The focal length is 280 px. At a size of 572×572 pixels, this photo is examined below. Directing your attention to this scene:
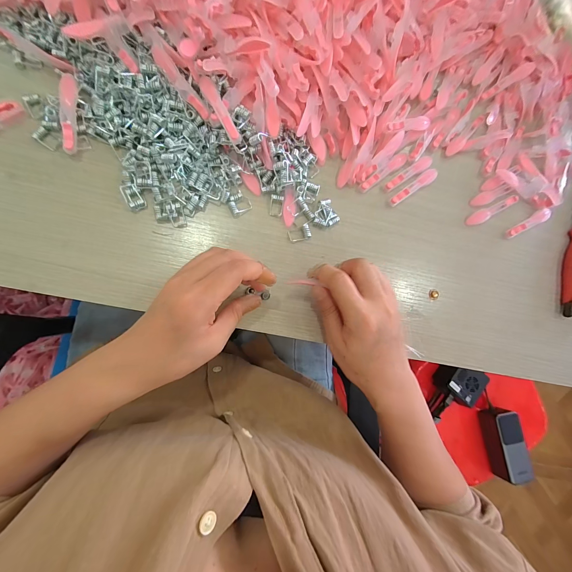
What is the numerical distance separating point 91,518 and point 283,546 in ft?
0.36

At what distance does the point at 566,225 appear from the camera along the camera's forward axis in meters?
0.34

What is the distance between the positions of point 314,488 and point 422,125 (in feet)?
1.28

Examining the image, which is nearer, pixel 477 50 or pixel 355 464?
pixel 355 464

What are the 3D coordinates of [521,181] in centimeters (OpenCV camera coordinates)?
(28.4, -12.7, 33.4)

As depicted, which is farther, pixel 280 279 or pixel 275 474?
pixel 280 279

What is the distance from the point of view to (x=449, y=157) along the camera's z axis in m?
0.33

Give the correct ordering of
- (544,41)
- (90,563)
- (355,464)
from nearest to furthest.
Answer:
(90,563)
(355,464)
(544,41)

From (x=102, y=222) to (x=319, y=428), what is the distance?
29.9cm

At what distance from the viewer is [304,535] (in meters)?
0.17

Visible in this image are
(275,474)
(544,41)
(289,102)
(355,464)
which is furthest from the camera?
(544,41)

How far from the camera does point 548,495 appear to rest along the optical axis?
1.08 meters

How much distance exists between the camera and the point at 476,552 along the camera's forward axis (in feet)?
0.75

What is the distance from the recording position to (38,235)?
0.26 meters

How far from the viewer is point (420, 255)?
31.7cm

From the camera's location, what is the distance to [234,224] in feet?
0.96

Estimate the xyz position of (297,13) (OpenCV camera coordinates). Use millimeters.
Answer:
(11, -270, 275)

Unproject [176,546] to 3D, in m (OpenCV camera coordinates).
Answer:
(-0.056, 0.133, 0.142)

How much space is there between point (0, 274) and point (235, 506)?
0.28m

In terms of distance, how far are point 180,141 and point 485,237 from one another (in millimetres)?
357

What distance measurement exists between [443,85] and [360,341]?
34.2cm

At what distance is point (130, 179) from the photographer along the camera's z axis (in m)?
0.27

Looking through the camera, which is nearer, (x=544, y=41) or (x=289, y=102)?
(x=289, y=102)
